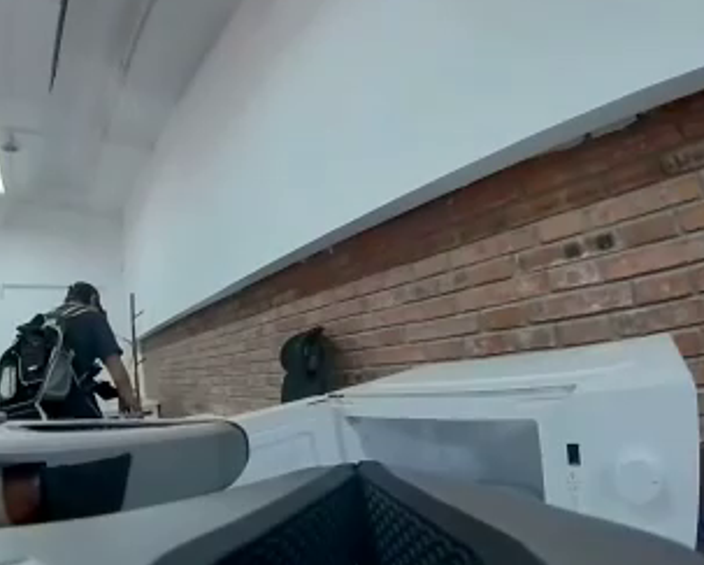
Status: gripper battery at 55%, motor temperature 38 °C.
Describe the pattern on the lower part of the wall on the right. It has rows of reddish-brown bricks separated by lighter mortar lines.
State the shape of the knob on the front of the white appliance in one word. Round
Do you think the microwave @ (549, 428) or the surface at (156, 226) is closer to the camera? the microwave @ (549, 428)
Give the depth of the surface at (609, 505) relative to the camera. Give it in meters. 0.21 m
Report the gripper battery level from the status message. 55%
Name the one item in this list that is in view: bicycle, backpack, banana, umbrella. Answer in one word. Backpack
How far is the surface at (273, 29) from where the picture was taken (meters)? 1.41 m
